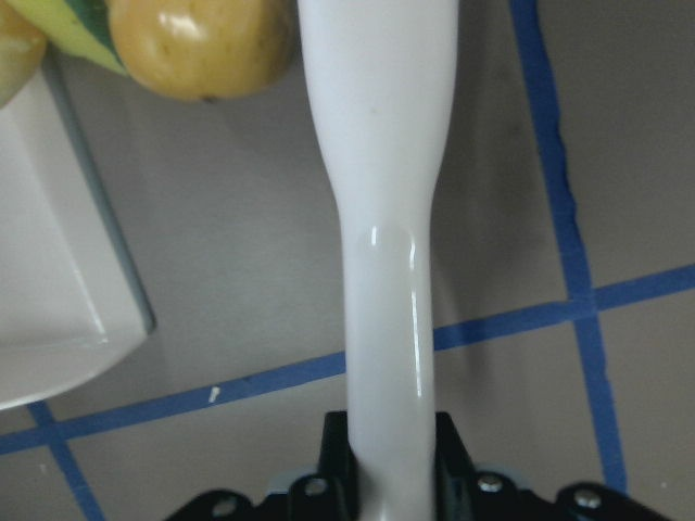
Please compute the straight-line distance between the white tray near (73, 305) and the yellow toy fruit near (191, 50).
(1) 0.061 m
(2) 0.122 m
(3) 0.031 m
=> (2)
